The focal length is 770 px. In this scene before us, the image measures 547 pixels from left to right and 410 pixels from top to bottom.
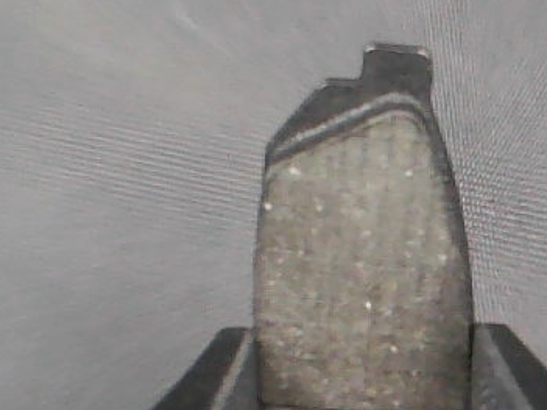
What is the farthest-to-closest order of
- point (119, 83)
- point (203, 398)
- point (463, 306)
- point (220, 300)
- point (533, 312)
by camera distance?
point (119, 83) > point (220, 300) > point (533, 312) > point (463, 306) > point (203, 398)

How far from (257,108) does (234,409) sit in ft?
0.62

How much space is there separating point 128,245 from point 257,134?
0.06m

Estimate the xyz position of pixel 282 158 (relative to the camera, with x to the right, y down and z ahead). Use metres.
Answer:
(0.001, -0.007, 0.119)

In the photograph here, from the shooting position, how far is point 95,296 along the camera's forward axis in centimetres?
29.0

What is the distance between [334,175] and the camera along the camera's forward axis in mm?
118

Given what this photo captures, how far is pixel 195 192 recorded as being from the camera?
28.6 centimetres

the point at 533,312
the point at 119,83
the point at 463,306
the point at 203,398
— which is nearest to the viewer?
the point at 203,398

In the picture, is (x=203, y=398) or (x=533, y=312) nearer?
(x=203, y=398)

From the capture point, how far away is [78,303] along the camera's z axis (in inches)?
11.50

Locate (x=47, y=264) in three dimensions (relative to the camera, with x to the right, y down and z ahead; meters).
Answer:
(-0.083, 0.022, 0.298)

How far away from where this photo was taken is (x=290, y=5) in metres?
0.29

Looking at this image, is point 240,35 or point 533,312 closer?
point 533,312

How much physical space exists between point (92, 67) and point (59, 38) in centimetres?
2.0

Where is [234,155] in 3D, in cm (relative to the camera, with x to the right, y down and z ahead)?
(-1.4, -1.8, 28.4)

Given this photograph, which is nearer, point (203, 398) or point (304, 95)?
point (203, 398)

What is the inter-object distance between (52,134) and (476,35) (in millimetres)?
164

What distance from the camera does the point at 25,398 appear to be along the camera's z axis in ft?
0.96

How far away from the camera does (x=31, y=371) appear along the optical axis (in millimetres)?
293

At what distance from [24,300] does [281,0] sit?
0.15 metres

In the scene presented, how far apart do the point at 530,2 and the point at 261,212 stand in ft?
0.59

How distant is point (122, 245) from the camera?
0.953 ft

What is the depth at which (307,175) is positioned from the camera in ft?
0.39
